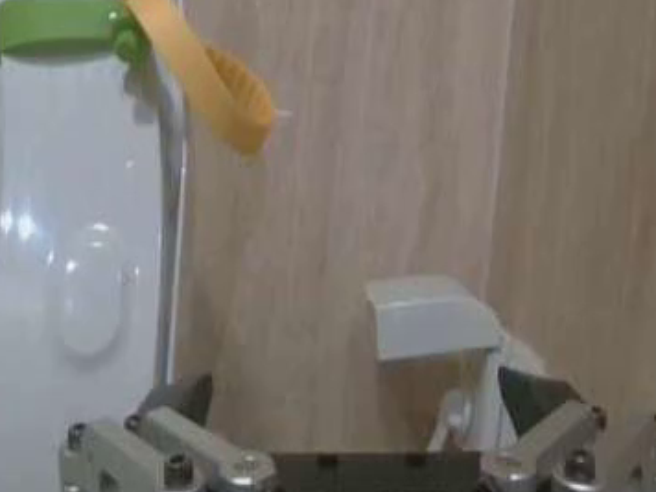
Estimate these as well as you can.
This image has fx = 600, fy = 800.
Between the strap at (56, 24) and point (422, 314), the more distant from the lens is point (422, 314).
